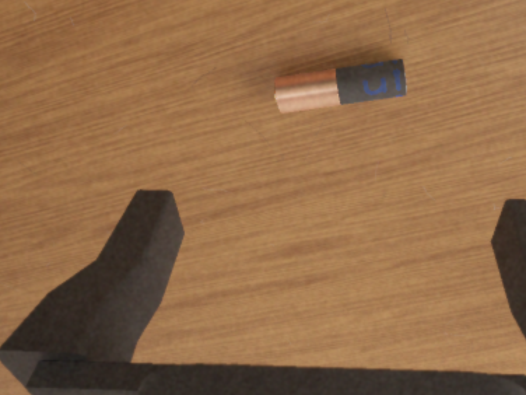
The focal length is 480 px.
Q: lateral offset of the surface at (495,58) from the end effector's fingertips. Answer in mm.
About 60 millimeters right, I think.
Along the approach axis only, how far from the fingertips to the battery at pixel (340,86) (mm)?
About 65 millimeters.
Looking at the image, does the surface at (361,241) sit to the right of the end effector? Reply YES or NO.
YES
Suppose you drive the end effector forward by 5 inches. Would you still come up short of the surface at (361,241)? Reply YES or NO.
NO
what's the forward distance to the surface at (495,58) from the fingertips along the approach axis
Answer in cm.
Approx. 8.0 centimeters.
